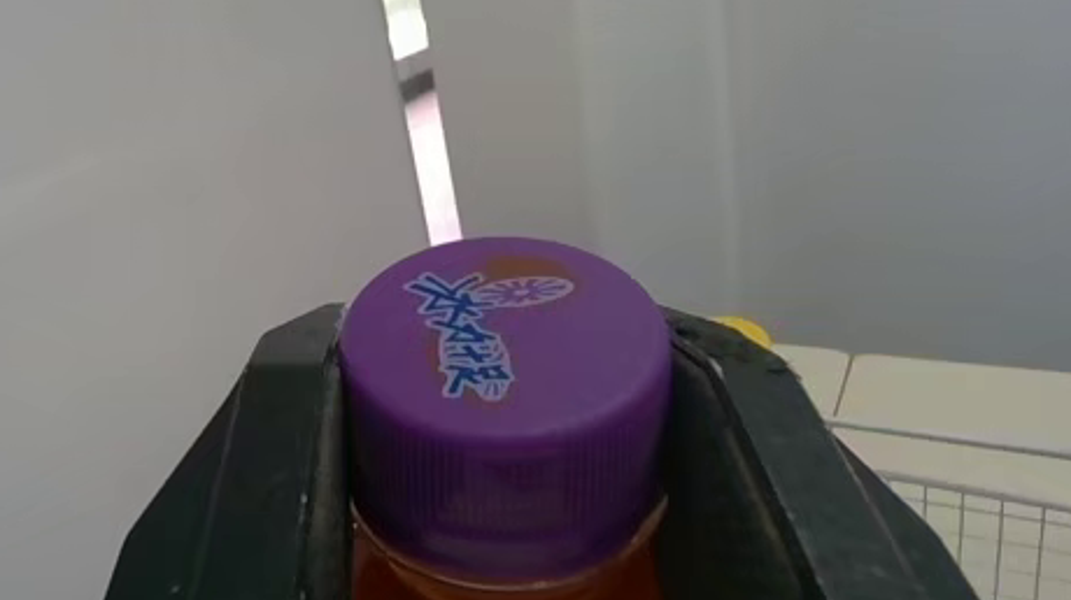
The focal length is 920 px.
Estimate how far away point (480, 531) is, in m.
0.076
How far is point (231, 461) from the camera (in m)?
0.069
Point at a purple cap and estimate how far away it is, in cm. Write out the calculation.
Position in the image: (508, 359)
Edges: (349, 418), (668, 401)
Apparent size = √((668 − 349)² + (418 − 401)²) = 319 px
Actual size ≈ 2.8 cm
Distance from the camera = focal length × actual size ÷ apparent size = 920 × 2.8 ÷ 319 = 8.1 cm
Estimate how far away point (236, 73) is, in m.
0.806
